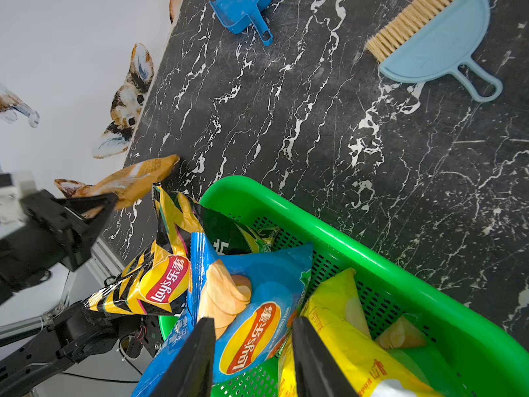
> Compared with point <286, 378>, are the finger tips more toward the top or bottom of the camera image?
top
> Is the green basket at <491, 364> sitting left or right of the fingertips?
right
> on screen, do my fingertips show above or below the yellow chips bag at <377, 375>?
above
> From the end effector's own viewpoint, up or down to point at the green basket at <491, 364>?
down
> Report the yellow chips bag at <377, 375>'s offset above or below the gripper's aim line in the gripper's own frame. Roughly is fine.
70 millimetres down
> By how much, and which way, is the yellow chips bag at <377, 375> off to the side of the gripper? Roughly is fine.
79 millimetres to the right
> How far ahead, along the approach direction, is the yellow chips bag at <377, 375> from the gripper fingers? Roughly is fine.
19 millimetres
